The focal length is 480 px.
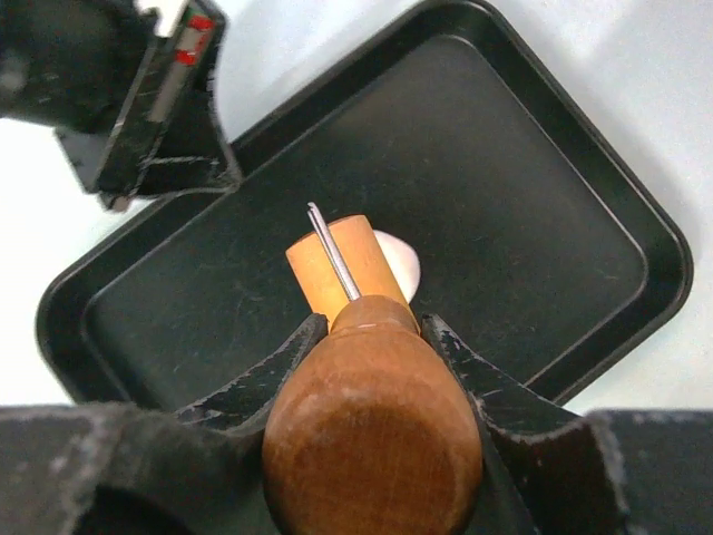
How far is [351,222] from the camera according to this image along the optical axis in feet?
0.680

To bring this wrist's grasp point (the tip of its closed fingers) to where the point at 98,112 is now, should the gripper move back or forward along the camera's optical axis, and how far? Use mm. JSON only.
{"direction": "forward", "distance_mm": 49}

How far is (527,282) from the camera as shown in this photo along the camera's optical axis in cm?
29.6

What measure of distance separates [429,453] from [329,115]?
0.278 metres

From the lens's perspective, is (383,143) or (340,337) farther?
(383,143)

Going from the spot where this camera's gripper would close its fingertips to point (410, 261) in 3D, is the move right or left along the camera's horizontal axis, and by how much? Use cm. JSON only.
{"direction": "right", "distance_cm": 2.7}

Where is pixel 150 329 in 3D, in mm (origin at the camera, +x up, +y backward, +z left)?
(-39, -309, 131)

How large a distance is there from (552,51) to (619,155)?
0.081 metres

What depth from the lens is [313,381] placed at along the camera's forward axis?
2.77 inches

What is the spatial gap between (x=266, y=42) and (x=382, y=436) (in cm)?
31.5

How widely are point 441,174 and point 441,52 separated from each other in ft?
0.267

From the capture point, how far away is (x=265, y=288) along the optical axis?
30.6 centimetres

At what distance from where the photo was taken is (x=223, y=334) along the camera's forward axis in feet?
1.004

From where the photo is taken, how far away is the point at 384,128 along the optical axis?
310 millimetres

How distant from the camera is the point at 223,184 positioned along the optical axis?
294mm

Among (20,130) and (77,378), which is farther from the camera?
(20,130)

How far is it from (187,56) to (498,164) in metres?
0.194

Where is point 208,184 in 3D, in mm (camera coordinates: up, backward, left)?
(48, -282, 85)

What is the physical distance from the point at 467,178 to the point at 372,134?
6.7 centimetres

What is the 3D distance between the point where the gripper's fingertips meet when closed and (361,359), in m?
0.076

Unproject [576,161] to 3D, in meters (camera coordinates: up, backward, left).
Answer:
(0.067, -0.294, -0.138)

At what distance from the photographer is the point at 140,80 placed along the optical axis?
0.615 feet

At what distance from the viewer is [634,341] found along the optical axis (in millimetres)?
269

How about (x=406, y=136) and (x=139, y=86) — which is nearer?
(x=139, y=86)

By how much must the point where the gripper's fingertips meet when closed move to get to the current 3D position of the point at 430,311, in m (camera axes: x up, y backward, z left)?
(-0.010, -0.149, -0.040)

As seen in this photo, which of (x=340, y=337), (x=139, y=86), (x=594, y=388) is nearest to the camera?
(x=340, y=337)

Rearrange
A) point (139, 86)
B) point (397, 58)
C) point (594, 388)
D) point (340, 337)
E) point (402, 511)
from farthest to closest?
1. point (397, 58)
2. point (594, 388)
3. point (139, 86)
4. point (340, 337)
5. point (402, 511)
